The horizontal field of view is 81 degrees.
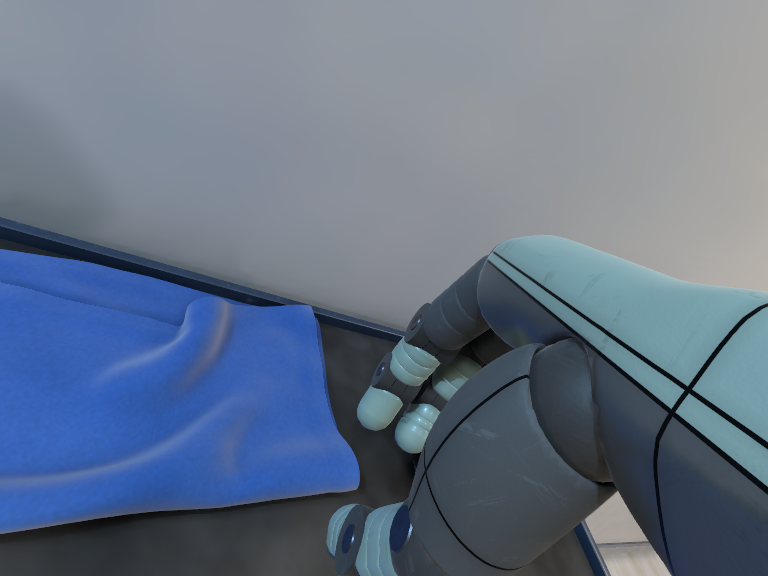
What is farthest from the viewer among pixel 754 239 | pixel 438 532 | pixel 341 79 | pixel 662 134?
pixel 754 239

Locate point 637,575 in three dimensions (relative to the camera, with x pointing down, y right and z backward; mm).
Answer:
(1270, 1120, -1996)

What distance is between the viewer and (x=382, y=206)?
396 mm

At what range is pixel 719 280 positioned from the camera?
593mm

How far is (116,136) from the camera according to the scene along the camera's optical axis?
308 millimetres

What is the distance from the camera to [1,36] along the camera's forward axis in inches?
10.08

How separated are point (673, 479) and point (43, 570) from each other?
0.834ft

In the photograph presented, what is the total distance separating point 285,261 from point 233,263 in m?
0.046

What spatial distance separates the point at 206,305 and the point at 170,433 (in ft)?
0.281

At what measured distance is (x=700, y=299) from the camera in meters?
0.074

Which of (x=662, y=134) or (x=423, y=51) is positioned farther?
(x=662, y=134)

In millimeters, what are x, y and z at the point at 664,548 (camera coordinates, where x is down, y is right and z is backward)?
(39, 42, -67)

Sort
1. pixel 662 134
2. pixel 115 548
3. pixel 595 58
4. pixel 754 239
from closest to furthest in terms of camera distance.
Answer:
pixel 115 548 → pixel 595 58 → pixel 662 134 → pixel 754 239

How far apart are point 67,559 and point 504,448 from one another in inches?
8.87

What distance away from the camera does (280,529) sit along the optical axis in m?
0.270

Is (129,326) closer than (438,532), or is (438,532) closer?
(438,532)

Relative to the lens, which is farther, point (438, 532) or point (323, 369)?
point (323, 369)

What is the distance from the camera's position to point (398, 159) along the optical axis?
365mm

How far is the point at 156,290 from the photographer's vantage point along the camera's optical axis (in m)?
0.327

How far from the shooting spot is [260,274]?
42.4cm

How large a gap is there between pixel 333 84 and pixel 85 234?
0.228 meters

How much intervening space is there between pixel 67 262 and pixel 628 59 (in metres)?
0.428

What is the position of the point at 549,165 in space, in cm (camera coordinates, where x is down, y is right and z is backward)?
(-10.9, 14.7, -40.1)
